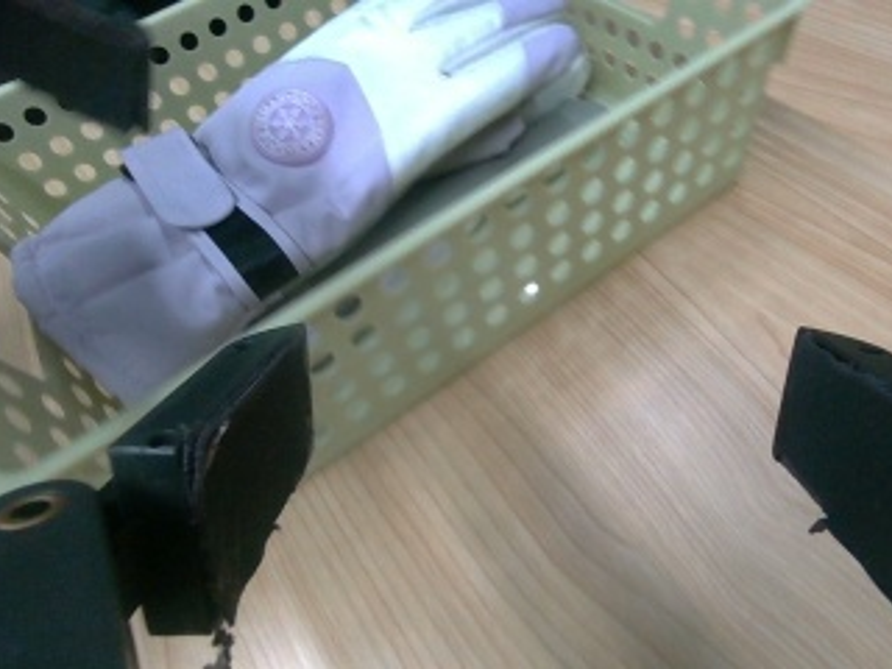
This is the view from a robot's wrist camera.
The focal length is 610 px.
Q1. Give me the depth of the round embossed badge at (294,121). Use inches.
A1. roughly 8.3 in

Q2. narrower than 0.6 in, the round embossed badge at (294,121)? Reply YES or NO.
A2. NO

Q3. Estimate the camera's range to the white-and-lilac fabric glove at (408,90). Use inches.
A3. roughly 8.8 in

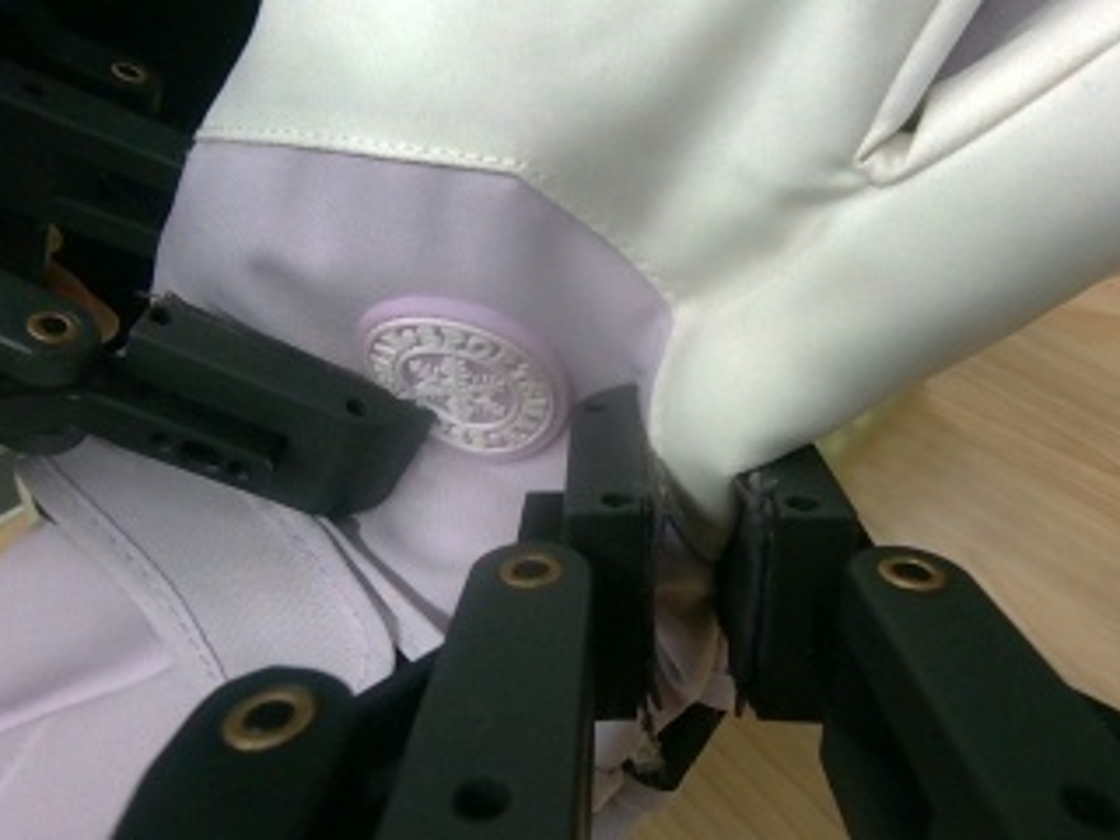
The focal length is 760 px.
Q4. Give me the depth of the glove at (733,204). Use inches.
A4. roughly 3.2 in

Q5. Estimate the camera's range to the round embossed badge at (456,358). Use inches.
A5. roughly 3.7 in

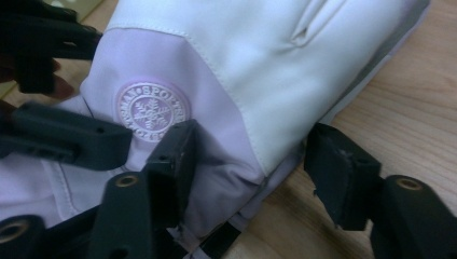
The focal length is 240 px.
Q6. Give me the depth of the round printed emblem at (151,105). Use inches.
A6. roughly 3.6 in

